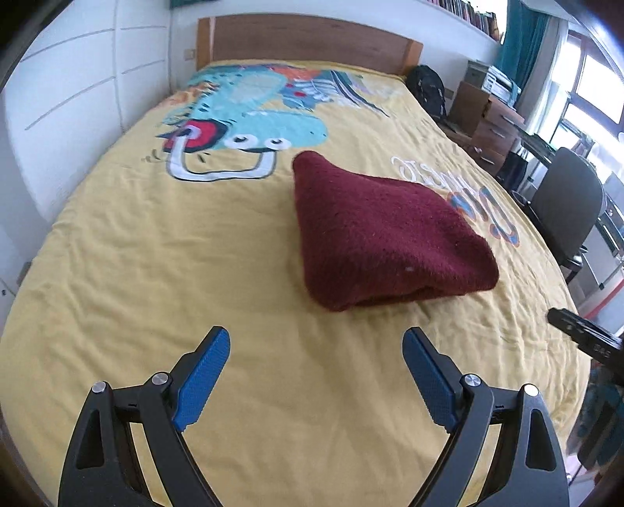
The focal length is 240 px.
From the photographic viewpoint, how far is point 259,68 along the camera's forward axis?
101.8 cm

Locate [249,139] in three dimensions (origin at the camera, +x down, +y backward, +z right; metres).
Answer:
(-0.296, -0.513, -0.161)

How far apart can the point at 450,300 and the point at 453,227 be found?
0.106m

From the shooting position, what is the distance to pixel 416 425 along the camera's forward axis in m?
0.202

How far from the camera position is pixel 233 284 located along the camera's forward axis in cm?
27.9

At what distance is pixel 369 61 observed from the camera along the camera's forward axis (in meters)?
1.220

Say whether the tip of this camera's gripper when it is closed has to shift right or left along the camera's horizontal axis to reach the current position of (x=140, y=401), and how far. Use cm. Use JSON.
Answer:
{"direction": "left", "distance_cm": 5.7}

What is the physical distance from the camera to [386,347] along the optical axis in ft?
0.851

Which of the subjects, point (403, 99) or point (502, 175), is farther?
point (502, 175)

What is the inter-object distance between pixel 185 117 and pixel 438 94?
5.426ft

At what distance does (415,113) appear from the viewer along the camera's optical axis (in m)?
1.047

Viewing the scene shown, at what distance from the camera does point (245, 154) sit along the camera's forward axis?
46.5cm

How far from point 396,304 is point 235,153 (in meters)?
0.440

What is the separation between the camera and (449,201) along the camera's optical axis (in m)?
0.470

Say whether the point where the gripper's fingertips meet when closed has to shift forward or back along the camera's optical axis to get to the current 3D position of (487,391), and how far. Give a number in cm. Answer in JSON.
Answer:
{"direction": "back", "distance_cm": 7.3}

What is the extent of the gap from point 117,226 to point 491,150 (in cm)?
225.0

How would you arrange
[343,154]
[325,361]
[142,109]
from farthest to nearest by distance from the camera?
[142,109] > [343,154] > [325,361]

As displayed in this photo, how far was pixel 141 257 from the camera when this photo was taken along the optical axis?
0.273 meters

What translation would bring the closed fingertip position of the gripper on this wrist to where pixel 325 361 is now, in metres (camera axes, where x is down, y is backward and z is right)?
(0.074, -0.111, 0.010)

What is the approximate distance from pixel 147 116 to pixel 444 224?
3.524 ft

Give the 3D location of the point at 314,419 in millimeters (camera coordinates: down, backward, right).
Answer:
(160, -203, -1)

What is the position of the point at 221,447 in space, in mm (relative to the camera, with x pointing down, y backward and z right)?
(184, -168, -93)

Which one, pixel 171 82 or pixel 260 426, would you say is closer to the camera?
pixel 260 426

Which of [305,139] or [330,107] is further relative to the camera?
[330,107]

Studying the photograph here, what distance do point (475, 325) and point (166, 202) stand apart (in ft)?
1.756

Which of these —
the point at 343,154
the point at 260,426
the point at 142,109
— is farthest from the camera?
the point at 142,109

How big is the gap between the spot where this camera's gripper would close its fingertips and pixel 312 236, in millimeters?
136
